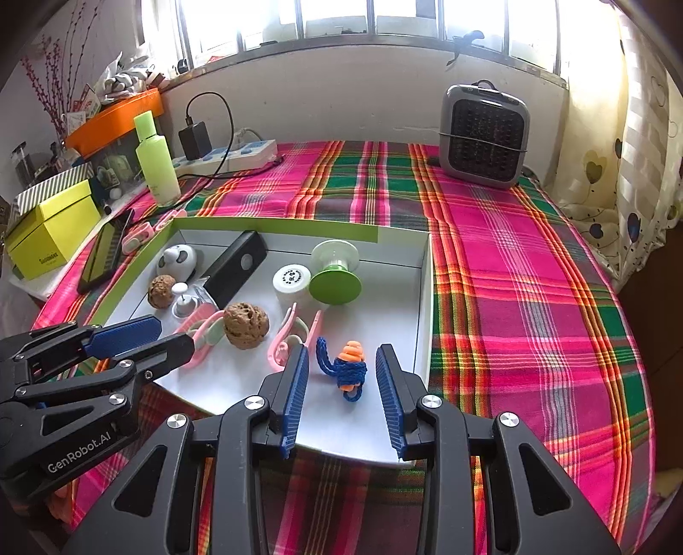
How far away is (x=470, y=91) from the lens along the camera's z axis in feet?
0.722

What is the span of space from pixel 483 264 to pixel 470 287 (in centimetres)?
3.4

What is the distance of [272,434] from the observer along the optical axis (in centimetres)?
6.7

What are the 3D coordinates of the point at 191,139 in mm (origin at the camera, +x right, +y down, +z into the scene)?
(-262, -261, 359)

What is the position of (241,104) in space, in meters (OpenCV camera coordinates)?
(-0.219, -0.406, 0.453)

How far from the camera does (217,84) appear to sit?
1.359 ft

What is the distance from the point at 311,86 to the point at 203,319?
19.71 inches

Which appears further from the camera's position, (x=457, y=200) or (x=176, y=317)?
(x=457, y=200)

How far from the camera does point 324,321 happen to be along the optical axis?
0.566ft

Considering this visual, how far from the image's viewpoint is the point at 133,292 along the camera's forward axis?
0.603 ft

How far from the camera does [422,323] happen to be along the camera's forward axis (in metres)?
0.151

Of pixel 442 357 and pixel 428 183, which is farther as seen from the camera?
pixel 428 183

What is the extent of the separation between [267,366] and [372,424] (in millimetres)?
72

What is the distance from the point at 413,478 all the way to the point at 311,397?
0.239 ft

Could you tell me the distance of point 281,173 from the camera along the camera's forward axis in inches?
13.66

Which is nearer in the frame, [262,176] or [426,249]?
[426,249]

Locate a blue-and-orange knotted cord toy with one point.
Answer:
(348, 369)

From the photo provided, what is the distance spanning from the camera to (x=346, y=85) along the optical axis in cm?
41.1
